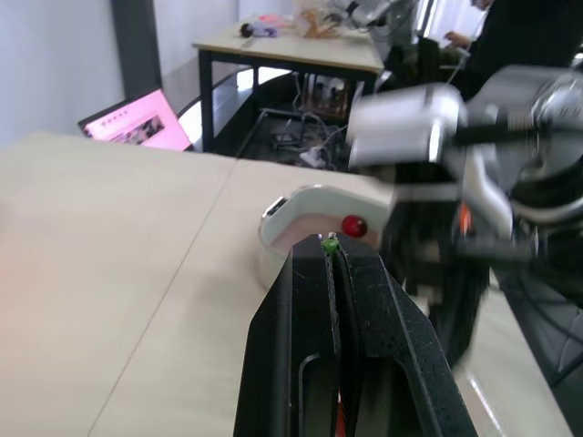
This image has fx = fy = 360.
Judging by eye, pixel [374, 255] is 3.0 inches from the camera.
From the viewpoint of this photo, pixel [358, 120] is 6.1 inches away.
In camera coordinates, pixel [413, 226] has a depth of 7.1 inches.
